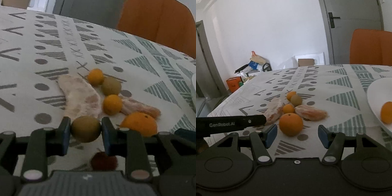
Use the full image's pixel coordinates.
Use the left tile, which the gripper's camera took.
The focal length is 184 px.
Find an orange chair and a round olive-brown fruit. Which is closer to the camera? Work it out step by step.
Orange chair: pixel (160, 22), depth ≈ 78.2 cm
Round olive-brown fruit: pixel (85, 130), depth ≈ 13.2 cm
Compare the depths: 13.2 < 78.2
Closer: round olive-brown fruit
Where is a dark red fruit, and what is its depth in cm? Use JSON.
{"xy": [104, 161], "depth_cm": 15.1}
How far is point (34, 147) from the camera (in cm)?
8.0
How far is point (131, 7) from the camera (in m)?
0.66
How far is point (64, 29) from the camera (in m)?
0.38
